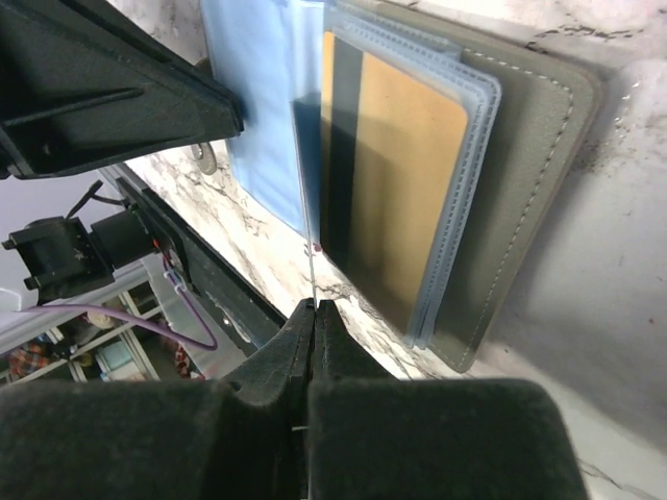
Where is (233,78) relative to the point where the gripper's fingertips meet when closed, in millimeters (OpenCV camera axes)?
(-35, -89, 12)

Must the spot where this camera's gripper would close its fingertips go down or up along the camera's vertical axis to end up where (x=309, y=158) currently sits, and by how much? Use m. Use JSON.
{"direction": "up", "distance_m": 0.053}

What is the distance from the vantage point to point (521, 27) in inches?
3.26

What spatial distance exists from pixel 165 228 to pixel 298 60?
1.244 ft

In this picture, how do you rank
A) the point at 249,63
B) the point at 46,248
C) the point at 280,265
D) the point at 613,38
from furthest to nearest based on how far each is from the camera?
the point at 46,248 > the point at 280,265 > the point at 249,63 > the point at 613,38

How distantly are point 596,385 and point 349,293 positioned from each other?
0.109 m

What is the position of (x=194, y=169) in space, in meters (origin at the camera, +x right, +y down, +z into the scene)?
(-0.103, -0.060, 0.294)

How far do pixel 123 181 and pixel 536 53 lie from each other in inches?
22.79

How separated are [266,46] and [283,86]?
14mm

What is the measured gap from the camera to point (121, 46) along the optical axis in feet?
0.463

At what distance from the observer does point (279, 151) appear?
16.2 cm

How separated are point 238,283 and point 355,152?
0.833ft

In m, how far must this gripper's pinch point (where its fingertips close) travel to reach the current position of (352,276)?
0.018

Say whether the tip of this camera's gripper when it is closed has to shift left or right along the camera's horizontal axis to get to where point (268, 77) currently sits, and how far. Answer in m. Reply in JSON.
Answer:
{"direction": "left", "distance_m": 0.018}

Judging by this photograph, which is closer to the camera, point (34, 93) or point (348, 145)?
point (348, 145)

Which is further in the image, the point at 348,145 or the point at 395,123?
the point at 348,145

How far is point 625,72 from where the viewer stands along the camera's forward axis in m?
0.073

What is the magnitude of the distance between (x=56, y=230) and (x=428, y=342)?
45.6 centimetres

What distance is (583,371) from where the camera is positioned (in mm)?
112

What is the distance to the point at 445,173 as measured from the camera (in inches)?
3.70

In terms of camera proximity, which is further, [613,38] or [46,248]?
[46,248]

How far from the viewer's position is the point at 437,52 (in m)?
0.086

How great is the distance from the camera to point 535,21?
0.264 feet

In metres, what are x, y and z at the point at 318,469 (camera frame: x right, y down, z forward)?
(-0.001, 0.016, 0.029)

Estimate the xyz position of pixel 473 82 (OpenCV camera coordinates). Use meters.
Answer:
(0.027, -0.033, 0.079)

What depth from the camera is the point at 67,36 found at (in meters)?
0.137

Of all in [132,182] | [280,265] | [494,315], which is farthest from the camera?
[132,182]
